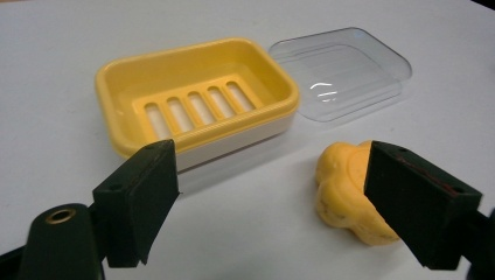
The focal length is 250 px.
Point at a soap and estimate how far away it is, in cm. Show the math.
Position in the image: (343, 187)
Edge pixels: (333, 143), (363, 242)
Size in pixels = sqrt((363 - 333)^2 + (242 - 143)^2) = 103 px
True size: about 6.1 cm
Depth = focal length * true size / size in pixels = 250 * 6.1 / 103 = 14.8 cm
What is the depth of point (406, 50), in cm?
31.1
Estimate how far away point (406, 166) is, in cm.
7.6
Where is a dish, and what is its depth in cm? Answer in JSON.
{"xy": [110, 110], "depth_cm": 15.3}
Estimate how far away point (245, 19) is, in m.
0.315
